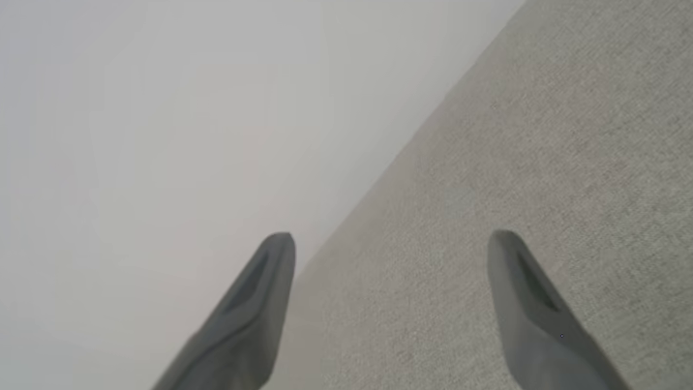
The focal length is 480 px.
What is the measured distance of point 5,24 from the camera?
573 mm

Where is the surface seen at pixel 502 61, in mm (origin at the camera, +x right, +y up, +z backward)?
(113, 96, -331)

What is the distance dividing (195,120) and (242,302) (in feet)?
1.93

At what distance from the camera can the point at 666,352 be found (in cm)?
15.1

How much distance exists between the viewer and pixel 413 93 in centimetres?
59.8

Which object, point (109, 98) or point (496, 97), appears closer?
point (496, 97)

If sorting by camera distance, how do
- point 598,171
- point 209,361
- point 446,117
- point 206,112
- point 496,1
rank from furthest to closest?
point 206,112 > point 496,1 > point 446,117 > point 598,171 > point 209,361

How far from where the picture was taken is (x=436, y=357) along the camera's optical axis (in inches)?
10.11

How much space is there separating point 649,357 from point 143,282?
81.1 centimetres

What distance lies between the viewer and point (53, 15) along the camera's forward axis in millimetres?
561

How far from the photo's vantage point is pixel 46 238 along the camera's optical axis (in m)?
0.78

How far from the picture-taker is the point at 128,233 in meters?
0.77

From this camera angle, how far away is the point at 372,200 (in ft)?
1.48

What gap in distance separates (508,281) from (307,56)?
52.0cm

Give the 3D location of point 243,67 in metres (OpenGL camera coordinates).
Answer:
(-0.125, 0.157, -0.587)

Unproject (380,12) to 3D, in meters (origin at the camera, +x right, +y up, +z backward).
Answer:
(0.040, 0.210, -0.537)

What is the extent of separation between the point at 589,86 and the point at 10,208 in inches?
32.16

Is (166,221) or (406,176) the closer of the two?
(406,176)

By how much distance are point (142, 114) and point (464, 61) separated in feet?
1.37

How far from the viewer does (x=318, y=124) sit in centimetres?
63.3

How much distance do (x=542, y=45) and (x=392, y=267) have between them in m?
0.18

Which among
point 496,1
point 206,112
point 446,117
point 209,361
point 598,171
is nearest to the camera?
point 209,361

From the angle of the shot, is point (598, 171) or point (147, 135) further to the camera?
point (147, 135)
